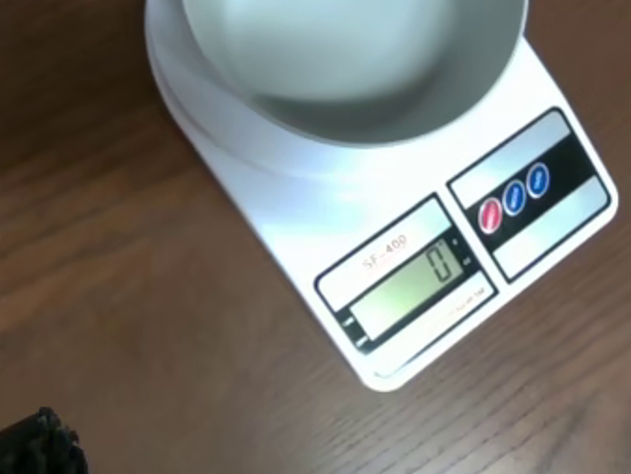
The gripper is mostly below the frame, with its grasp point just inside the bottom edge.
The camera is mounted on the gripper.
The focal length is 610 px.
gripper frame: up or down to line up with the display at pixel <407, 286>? Down.
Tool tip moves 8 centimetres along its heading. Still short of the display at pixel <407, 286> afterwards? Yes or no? Yes.
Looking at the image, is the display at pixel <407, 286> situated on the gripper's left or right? Right.
